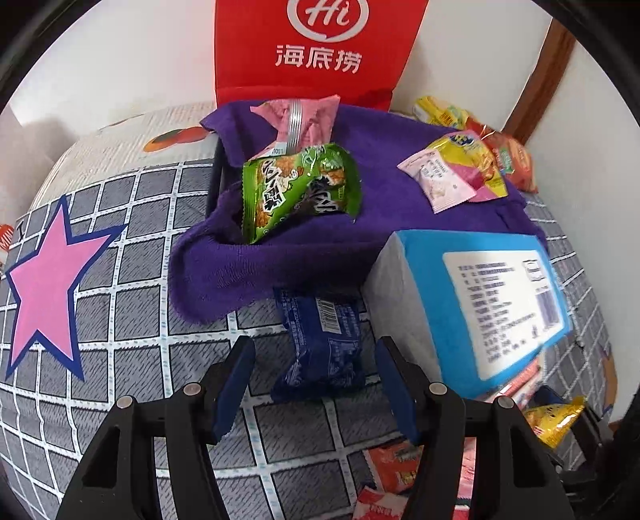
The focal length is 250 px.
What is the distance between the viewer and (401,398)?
7.7 centimetres

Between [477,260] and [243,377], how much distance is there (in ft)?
0.417

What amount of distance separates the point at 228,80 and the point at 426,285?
0.917 ft

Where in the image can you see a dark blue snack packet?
(320, 344)

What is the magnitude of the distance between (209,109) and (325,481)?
41.3 centimetres

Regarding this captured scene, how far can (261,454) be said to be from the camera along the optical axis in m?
0.100

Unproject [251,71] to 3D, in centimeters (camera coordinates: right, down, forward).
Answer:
(-7.0, -22.4, 18.9)

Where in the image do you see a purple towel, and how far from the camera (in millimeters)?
[224,272], 116 millimeters

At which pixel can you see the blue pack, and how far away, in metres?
[500,296], 0.102 metres

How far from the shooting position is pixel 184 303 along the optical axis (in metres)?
0.118

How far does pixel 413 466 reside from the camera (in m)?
0.094

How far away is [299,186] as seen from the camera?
0.429 feet

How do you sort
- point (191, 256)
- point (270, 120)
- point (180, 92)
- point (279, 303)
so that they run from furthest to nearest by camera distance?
point (180, 92)
point (270, 120)
point (279, 303)
point (191, 256)

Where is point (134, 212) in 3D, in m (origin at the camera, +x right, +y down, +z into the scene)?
(-0.148, -0.053, 0.155)

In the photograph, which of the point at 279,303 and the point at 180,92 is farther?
the point at 180,92

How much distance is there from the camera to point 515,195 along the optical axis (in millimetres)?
218

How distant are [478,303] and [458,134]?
0.771ft

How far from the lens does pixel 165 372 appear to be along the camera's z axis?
0.110 m

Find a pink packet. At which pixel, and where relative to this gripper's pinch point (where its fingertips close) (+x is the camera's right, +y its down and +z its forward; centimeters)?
[304, 120], offset (-0.9, -15.5, 3.1)

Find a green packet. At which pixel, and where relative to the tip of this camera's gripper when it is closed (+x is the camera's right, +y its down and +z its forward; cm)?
(300,192), offset (-0.8, -8.3, 0.3)

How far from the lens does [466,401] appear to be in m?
0.069

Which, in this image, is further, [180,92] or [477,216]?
[180,92]
